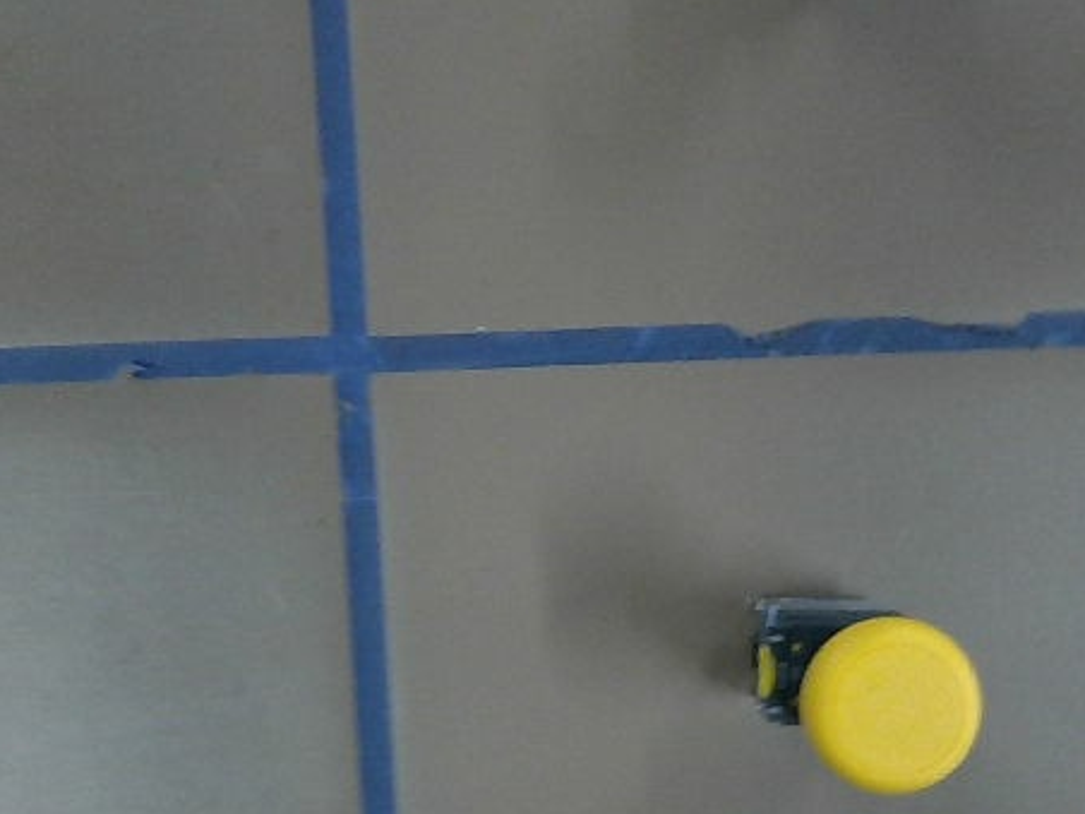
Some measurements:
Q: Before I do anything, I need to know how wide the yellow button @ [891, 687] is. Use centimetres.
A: That'd be about 3.8 centimetres.
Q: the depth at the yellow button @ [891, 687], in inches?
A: Around 9.5 inches.
